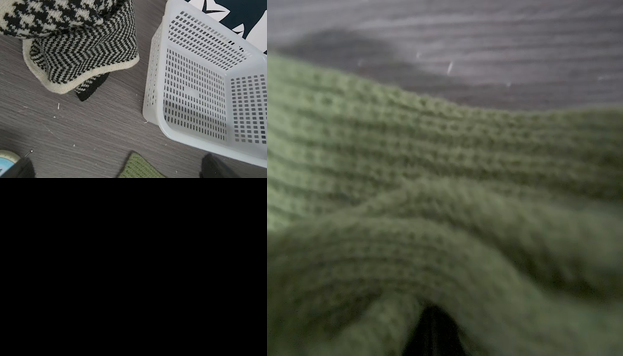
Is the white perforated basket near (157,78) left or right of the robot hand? right
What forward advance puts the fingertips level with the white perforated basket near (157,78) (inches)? about 7.7 inches
